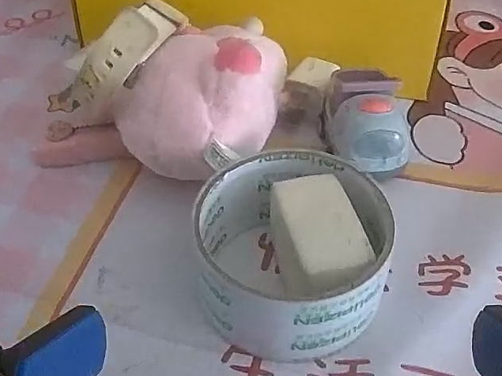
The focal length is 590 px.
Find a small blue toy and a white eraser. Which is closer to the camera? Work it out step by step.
Small blue toy: pixel (369, 127), depth ≈ 29.0 cm
White eraser: pixel (322, 235), depth ≈ 23.3 cm
Compare the depths: 23.3 < 29.0
Answer: white eraser
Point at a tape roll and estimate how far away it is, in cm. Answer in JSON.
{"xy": [292, 321], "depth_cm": 21.2}
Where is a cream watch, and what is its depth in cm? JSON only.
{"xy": [118, 52], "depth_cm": 25.2}
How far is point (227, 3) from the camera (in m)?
0.34
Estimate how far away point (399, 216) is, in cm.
29.6
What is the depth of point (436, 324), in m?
0.25
